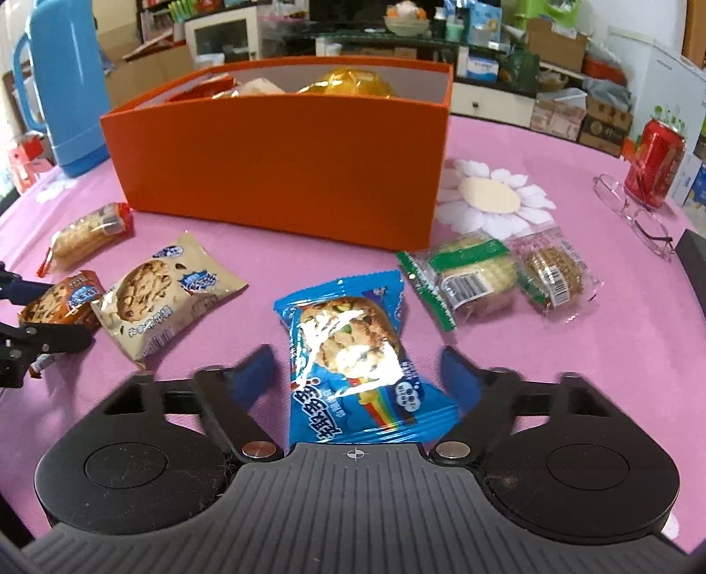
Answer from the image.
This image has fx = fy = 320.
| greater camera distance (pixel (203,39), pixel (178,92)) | pixel (203,39) |
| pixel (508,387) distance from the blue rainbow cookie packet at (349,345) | 64 millimetres |
